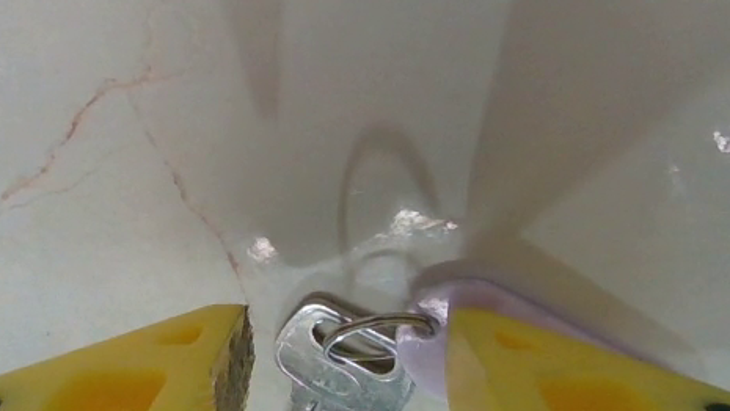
Prompt: What is the distance between the camera and the key?
Options: 17.8cm | 4.2cm | 11.0cm | 6.8cm
Response: 11.0cm

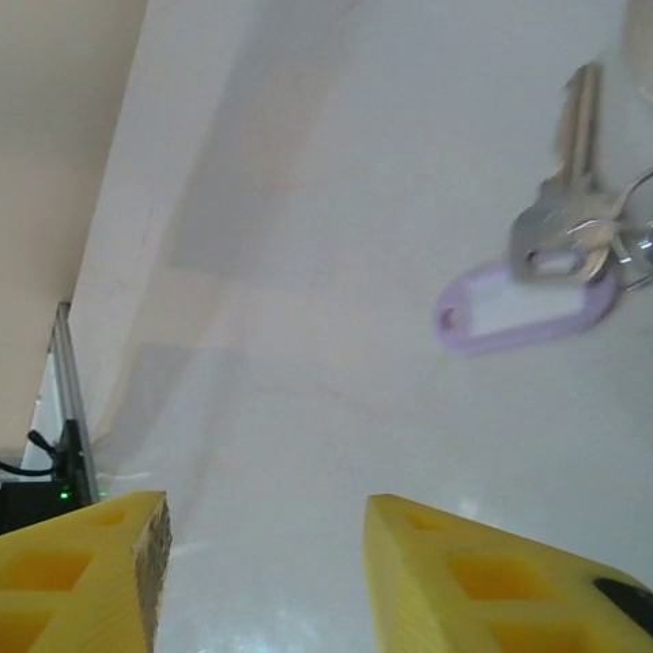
Prompt: What is the distance between the camera and the key?
Options: 12.8cm | 7.8cm | 21.0cm | 4.7cm
Response: 12.8cm

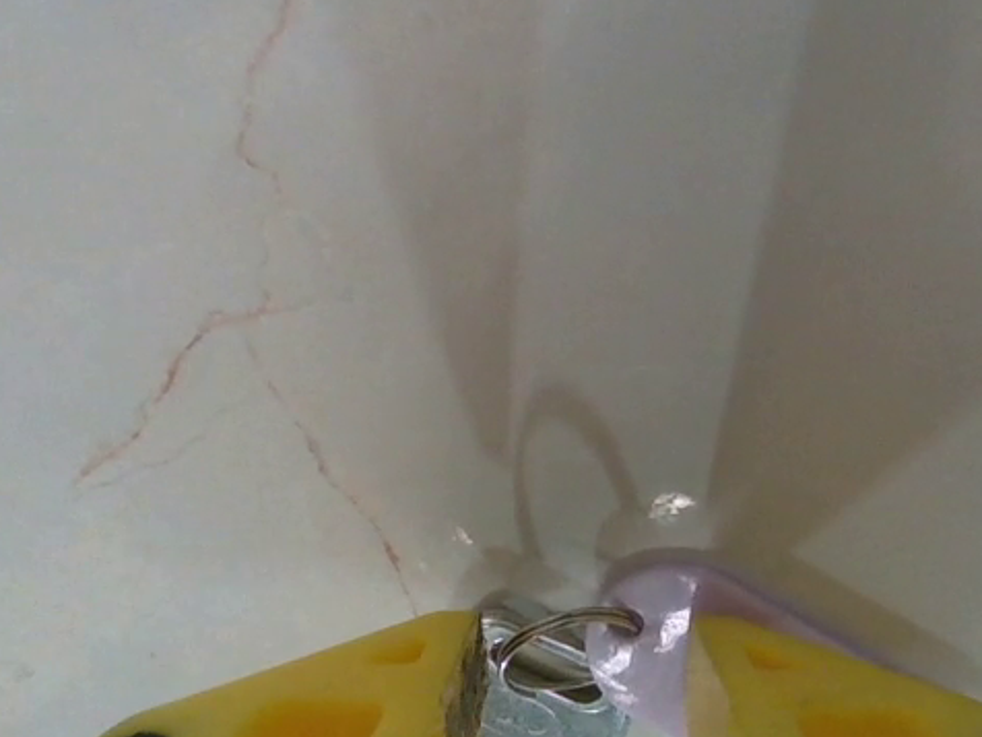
Prompt: What is the distance between the camera and the key near (541, 729)?
Options: 49.2cm | 105.3cm | 10.7cm | 23.0cm
Response: 10.7cm

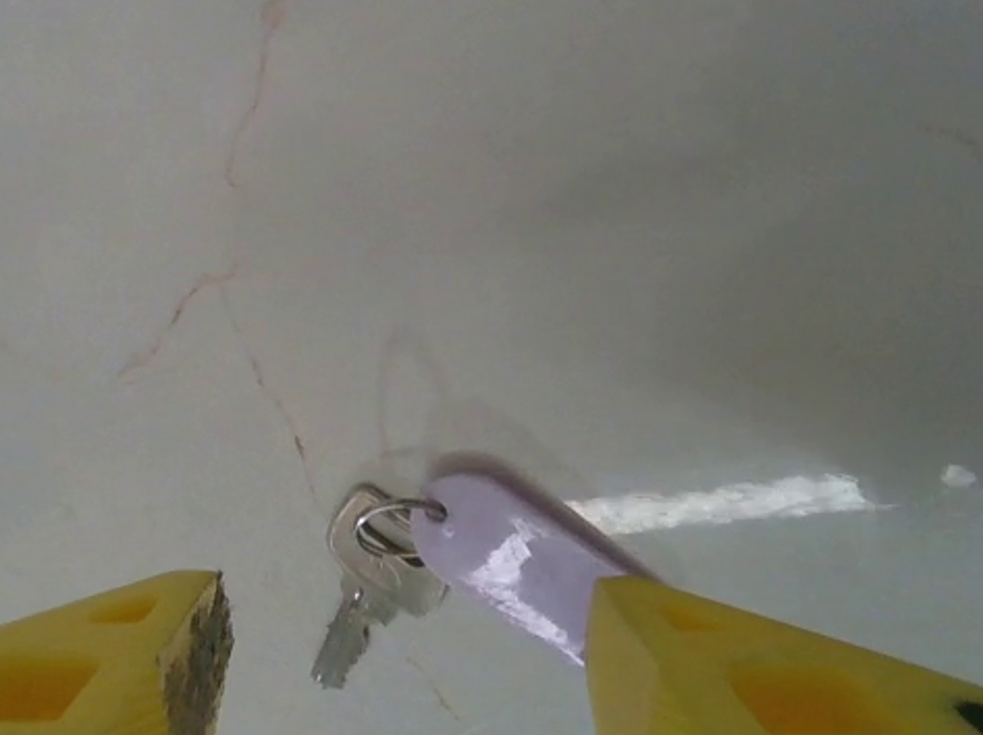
Prompt: What is the distance between the camera and the key near (381, 586)?
Options: 11.0cm | 15.4cm
Response: 15.4cm

